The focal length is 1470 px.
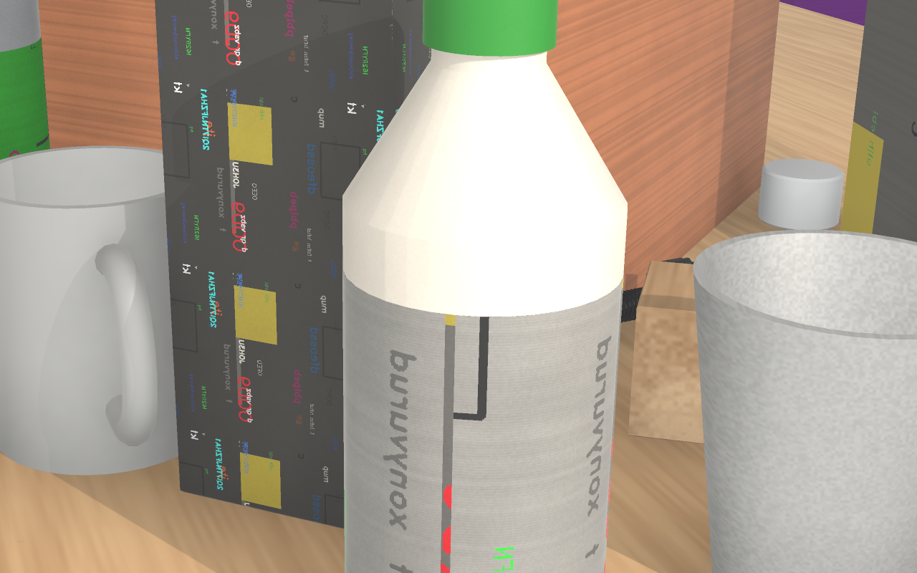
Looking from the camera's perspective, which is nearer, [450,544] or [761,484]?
[450,544]

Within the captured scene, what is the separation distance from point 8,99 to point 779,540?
0.287 m

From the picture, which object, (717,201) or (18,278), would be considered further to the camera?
(717,201)

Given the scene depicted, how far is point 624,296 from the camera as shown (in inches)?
21.69

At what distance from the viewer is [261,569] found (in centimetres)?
40.2

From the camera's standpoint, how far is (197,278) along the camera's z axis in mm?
414

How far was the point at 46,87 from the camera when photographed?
56.3cm

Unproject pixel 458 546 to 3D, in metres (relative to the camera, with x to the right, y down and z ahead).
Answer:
(0.000, 0.060, 0.337)

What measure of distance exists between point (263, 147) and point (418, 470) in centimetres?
10.7

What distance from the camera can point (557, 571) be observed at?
346mm

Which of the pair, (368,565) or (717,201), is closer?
(368,565)

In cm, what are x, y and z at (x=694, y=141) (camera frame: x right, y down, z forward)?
(10.3, -6.3, 63.8)

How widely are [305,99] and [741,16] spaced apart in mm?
343

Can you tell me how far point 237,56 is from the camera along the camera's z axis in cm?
38.6

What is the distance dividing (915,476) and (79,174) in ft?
0.922

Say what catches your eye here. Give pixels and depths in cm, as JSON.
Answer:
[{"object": "cylinder", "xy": [800, 194], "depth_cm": 68.3}]

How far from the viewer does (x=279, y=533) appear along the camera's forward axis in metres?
0.420

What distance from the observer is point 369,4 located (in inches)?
14.43
